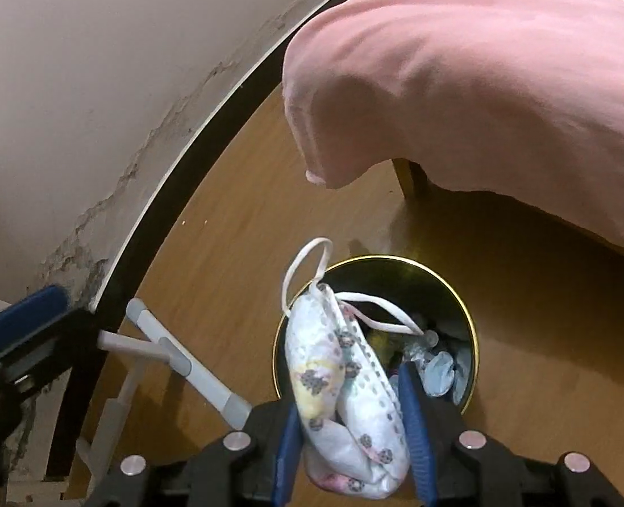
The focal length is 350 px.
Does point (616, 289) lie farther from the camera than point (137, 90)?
no

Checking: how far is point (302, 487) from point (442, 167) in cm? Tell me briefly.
Point (302, 487) and point (442, 167) are 60.1 cm apart.

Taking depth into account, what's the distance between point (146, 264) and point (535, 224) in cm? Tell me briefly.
distance from point (146, 264) to point (535, 224) is roughly 98.0 cm

